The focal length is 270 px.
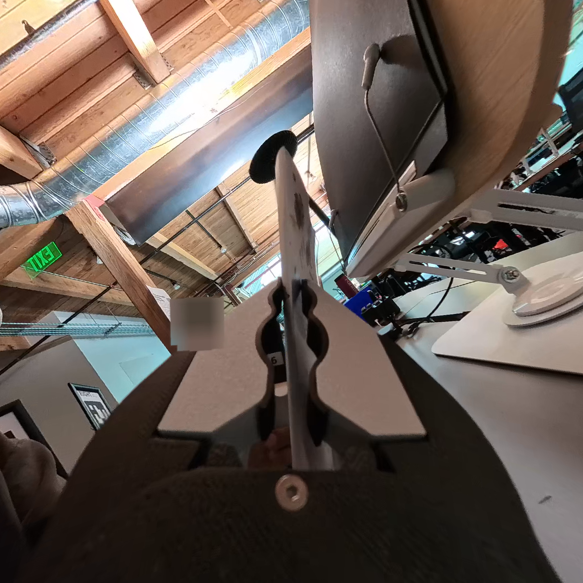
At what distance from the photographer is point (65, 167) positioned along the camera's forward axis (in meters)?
1.931

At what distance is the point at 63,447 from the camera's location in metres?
3.538

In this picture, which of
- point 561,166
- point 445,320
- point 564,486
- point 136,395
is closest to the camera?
point 136,395

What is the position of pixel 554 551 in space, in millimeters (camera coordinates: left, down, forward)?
(-96, 95, 94)

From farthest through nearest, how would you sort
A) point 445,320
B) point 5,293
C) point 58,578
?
point 5,293, point 445,320, point 58,578

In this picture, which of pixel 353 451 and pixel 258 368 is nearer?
pixel 353 451

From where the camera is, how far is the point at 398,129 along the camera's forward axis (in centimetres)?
16.5

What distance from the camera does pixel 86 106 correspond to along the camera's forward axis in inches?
92.67

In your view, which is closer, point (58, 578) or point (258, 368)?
point (58, 578)

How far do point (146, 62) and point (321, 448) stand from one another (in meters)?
2.812

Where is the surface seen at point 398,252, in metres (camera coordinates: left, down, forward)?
(-0.089, -0.032, 0.227)

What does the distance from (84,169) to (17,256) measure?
1.132 m

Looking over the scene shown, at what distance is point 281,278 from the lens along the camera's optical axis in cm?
13.1

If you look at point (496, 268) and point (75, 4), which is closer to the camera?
point (496, 268)

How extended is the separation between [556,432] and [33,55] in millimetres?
3105

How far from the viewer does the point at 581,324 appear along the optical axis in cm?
18.4

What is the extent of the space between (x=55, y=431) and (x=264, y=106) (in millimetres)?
4767

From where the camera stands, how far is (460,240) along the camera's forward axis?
285.8cm

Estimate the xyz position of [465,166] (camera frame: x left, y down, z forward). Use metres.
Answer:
(-0.081, -0.058, 0.129)

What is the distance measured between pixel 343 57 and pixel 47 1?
2.751 meters

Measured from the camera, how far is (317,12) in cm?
34.5

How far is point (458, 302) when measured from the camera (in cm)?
42.9

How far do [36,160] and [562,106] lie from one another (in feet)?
12.088
